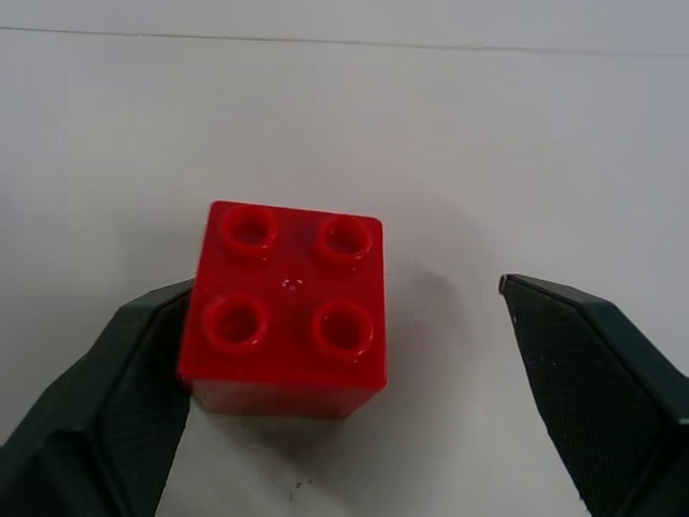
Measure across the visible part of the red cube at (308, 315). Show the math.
Actual size ≈ 3.5 cm
Edge pixels: (189, 303), (384, 324)
Size in pixels = √((384 − 189)² + (324 − 303)²) = 196 px
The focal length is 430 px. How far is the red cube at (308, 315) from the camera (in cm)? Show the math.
Distance from the camera = focal length × actual size / size in pixels = 430 × 3.5 / 196 = 7.7 cm
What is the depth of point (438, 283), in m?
0.112
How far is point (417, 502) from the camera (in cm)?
9.2
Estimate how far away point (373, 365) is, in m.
0.073
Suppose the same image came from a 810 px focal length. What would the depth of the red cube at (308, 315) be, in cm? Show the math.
Distance from the camera = focal length × actual size / size in pixels = 810 × 3.5 / 196 = 14.5 cm
